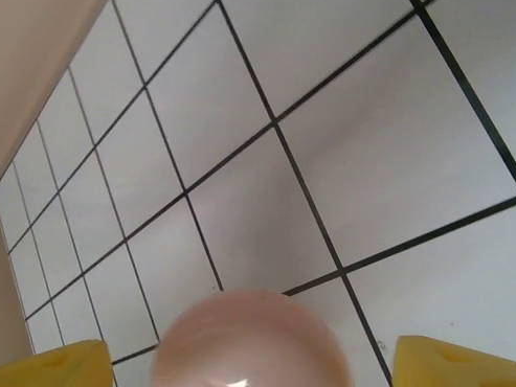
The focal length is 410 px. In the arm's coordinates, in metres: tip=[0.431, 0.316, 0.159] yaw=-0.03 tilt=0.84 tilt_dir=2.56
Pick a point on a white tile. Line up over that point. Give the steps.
White tile: pixel (507, 22)
Where the gripper would land: (456, 263)
Offset right in the picture ≈ 0.020 m
Offset up in the picture ≈ 0.106 m
Picture right, in the arm's axes = (cos(yaw), sin(yaw)) = (cos(-0.03), sin(-0.03)) = (1.000, -0.030)
Picture up, in the arm's axes = (-sin(yaw), cos(yaw)) = (0.030, 1.000)
Move = offset right · picture right + offset up · picture up = 0.020 · (1.000, -0.030) + 0.106 · (0.030, 1.000) = (0.023, 0.105) m
Goal = tip + move = (0.431, 0.316) + (0.023, 0.105) = (0.454, 0.421) m
Distance to move = √(0.023² + 0.105²) = 0.107 m
Lined up already (within 0.02 m)? 0.107 ≥ 0.02, so no
